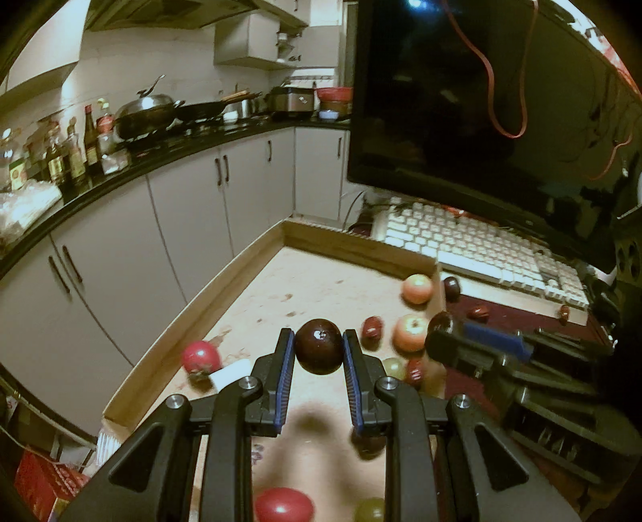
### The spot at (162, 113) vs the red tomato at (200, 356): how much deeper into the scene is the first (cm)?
Roughly 51.6 cm.

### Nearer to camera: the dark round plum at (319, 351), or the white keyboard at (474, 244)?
The dark round plum.

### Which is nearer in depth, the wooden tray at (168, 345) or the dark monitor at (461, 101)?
The wooden tray.

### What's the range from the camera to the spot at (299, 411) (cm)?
Roughly 15.7 cm.

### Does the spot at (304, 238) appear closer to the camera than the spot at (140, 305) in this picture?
Yes.

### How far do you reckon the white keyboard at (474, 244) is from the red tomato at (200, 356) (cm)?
Roughly 36.4 cm.

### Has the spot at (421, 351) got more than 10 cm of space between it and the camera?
Yes.

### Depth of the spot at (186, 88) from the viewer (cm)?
Roughly 99.5 cm.

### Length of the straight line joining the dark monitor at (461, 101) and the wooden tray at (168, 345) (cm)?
Roughly 45.3 cm.

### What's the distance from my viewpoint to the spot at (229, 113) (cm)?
Roughly 121.6 cm.

